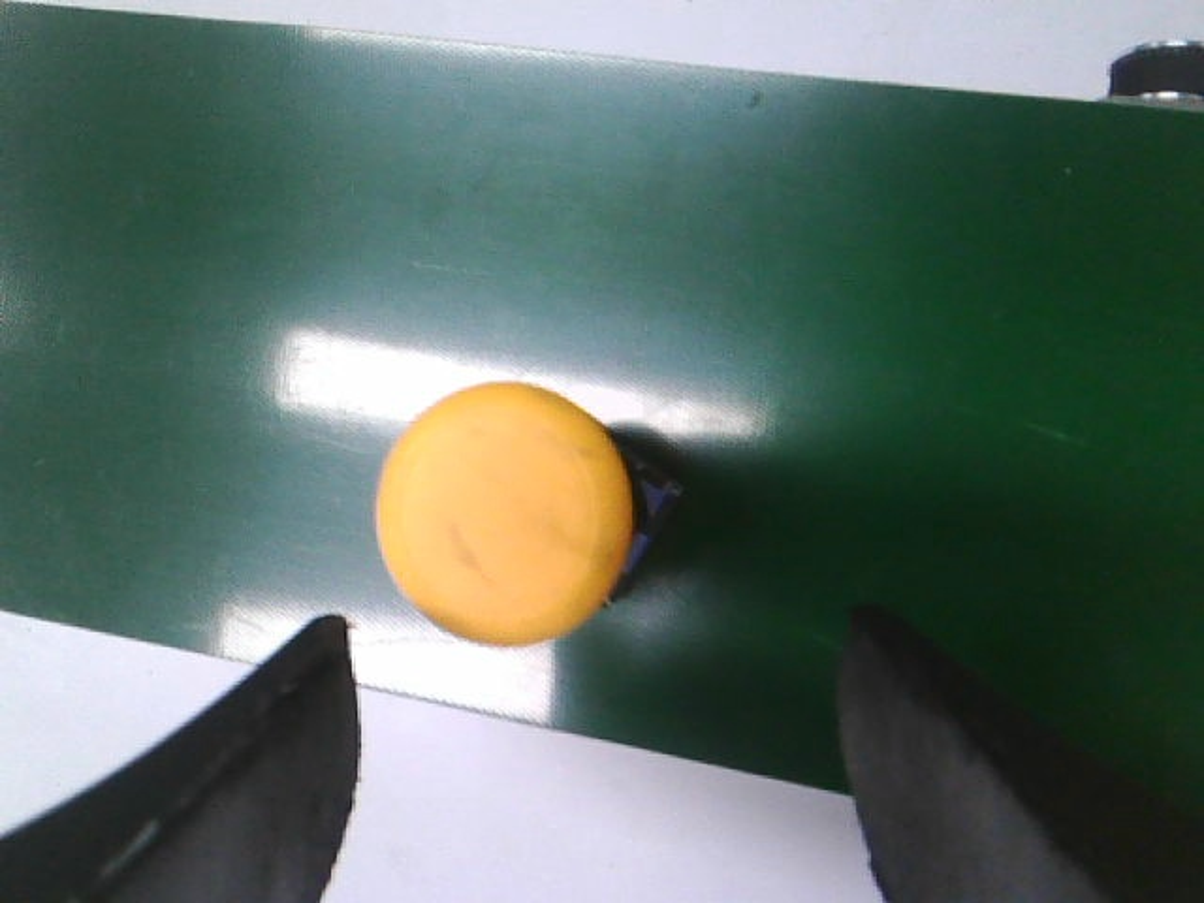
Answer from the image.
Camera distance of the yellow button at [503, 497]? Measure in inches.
5 inches.
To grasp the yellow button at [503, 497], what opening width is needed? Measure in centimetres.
4 centimetres.
